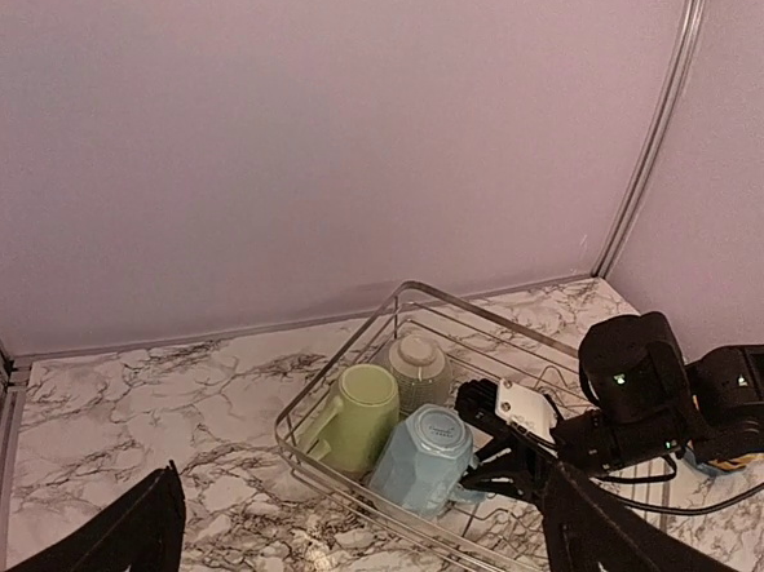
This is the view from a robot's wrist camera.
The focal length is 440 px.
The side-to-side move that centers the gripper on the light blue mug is 5.5 cm right.
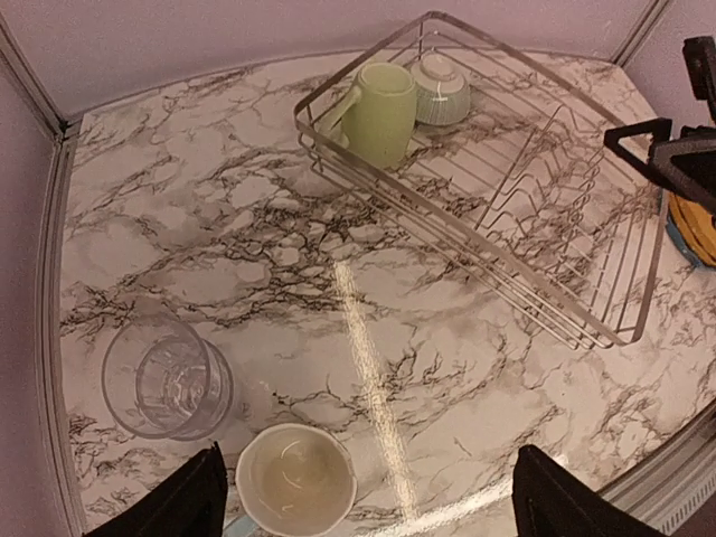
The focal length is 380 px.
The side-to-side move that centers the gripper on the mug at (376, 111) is 0.9 cm right.
